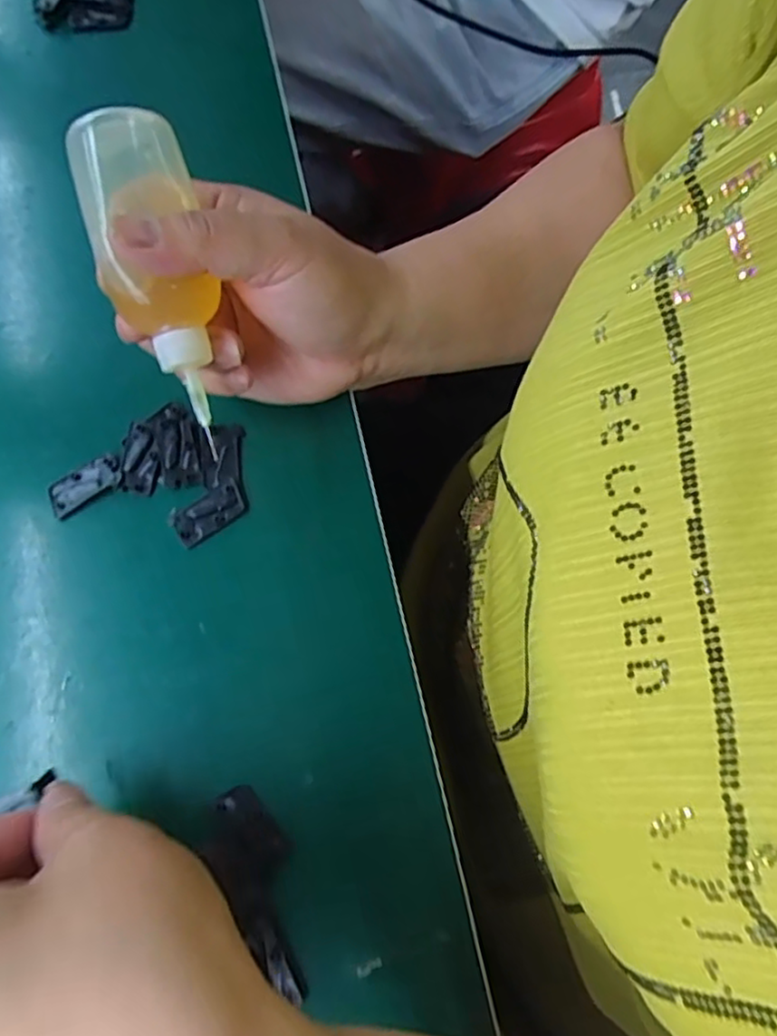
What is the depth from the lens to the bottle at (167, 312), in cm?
24.5
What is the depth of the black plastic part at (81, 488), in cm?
30.4
